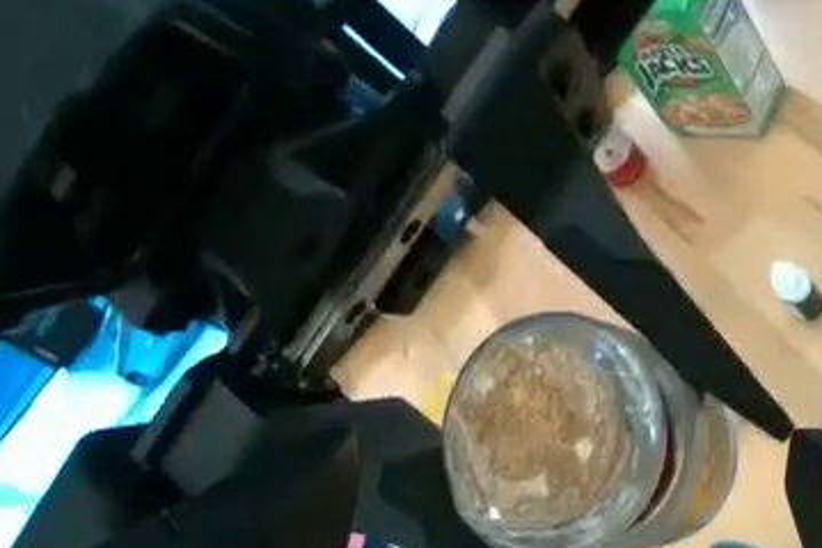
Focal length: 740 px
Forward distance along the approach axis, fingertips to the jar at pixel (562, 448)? 0.6 cm.
